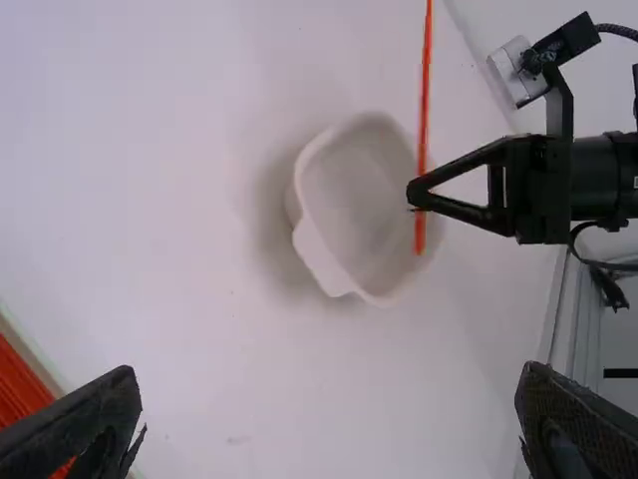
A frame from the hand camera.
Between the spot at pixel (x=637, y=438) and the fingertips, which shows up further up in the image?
the fingertips

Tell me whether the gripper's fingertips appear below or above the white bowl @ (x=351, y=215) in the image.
below

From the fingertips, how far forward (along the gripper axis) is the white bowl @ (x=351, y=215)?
26.9 centimetres

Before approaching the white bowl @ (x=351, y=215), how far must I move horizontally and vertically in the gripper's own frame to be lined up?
right 2.2 centimetres / down 6.4 centimetres

